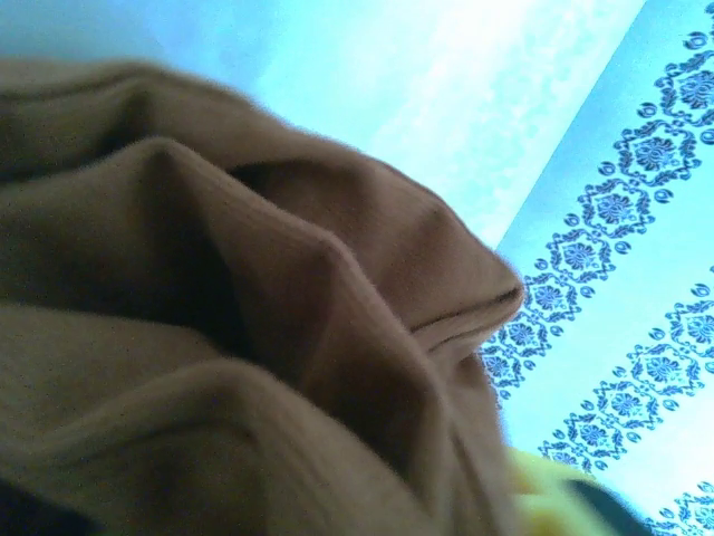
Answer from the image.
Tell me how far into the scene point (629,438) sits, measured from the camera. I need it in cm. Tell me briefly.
The distance from the camera to point (629,438) is 50 centimeters.
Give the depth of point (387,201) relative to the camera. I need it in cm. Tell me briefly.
The z-distance from the camera to point (387,201) is 8 centimeters.
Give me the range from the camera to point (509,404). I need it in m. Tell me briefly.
The distance between the lens and point (509,404) is 0.57 meters.
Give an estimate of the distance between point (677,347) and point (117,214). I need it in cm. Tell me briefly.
Measured in 3D, the distance from point (677,347) to point (117,214) is 53 centimeters.
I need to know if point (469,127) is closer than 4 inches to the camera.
no
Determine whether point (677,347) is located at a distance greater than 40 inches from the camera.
no
